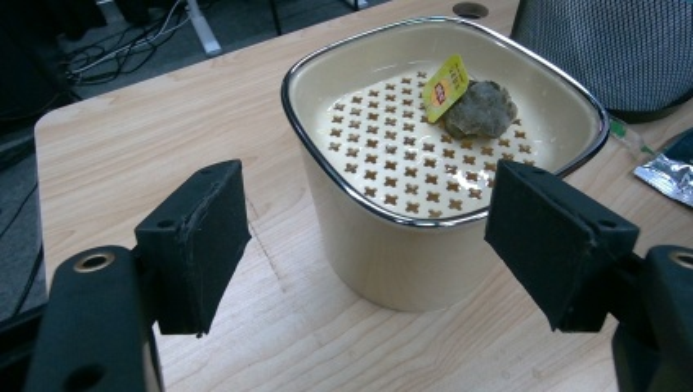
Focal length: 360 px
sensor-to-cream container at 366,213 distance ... 14 cm
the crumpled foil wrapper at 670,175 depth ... 30 cm
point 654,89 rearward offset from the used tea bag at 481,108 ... 15 cm
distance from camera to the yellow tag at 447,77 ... 20 cm
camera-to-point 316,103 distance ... 21 cm
